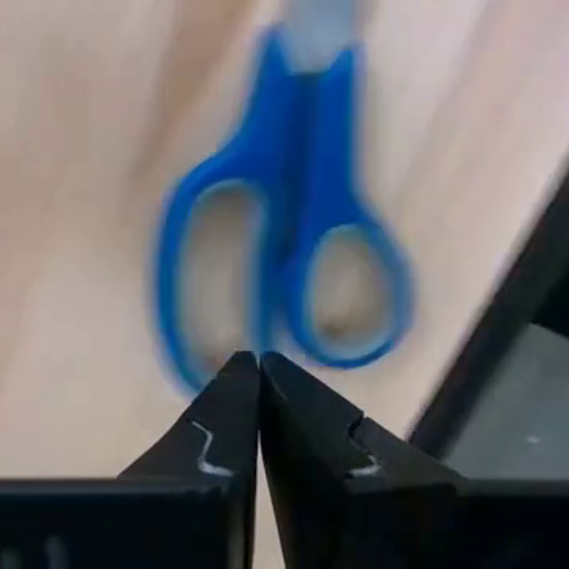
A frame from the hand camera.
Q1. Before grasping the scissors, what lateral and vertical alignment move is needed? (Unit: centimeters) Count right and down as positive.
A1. [+0.7, -4.2]

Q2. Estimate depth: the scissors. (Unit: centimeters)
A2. 13.6

